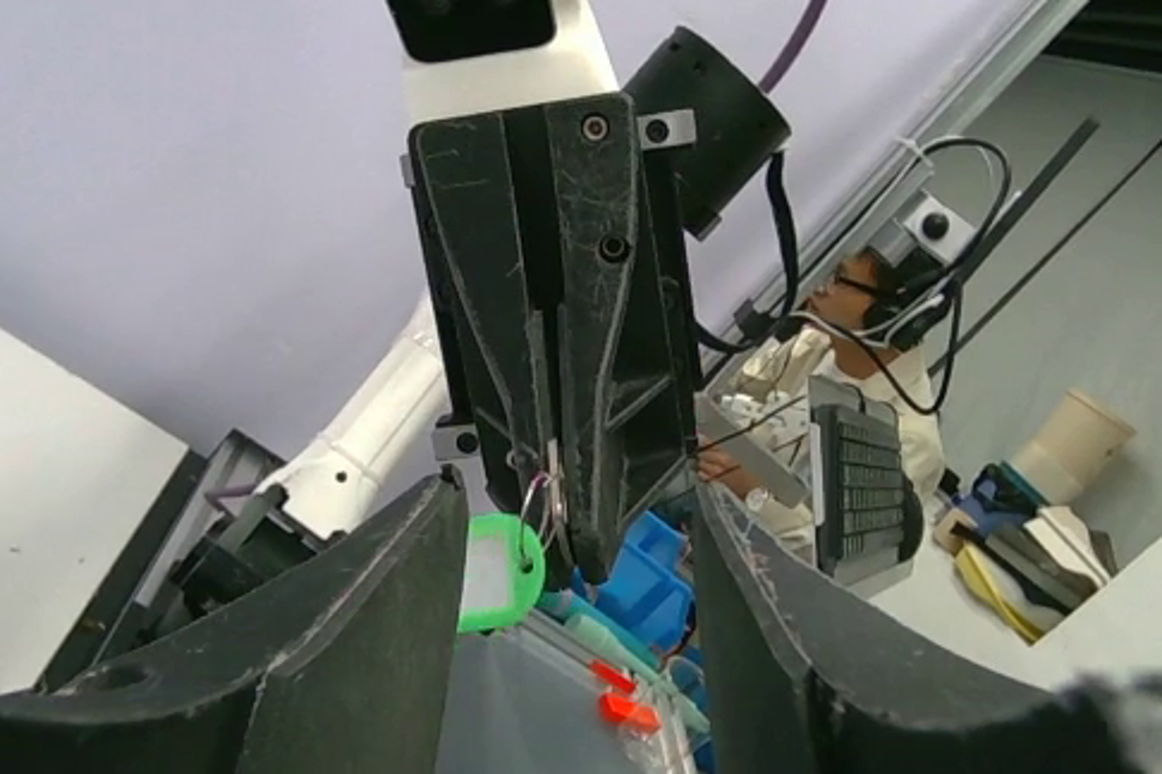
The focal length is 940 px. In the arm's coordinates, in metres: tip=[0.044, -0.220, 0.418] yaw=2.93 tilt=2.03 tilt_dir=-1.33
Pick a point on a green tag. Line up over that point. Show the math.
Green tag: pixel (505, 557)
Going straight down, the gripper lands: below the picture
Offset right in the picture ≈ 0.003 m
Offset up in the picture ≈ 0.022 m
Picture right, in the arm's axes = (cos(yaw), sin(yaw)) = (cos(2.93), sin(2.93)) = (-0.978, 0.210)
Picture up, in the arm's axes = (-sin(yaw), cos(yaw)) = (-0.210, -0.978)
Move = offset right × picture right + offset up × picture up = 0.003 × (-0.978, 0.210) + 0.022 × (-0.210, -0.978) = (-0.008, -0.021) m
New position = tip + move = (0.044, -0.220) + (-0.008, -0.021) = (0.036, -0.241) m
Distance to move = √((-0.008)² + (-0.021)²) = 0.022 m
Lined up already (within 0.02 m)? 0.022 ≥ 0.02, so no
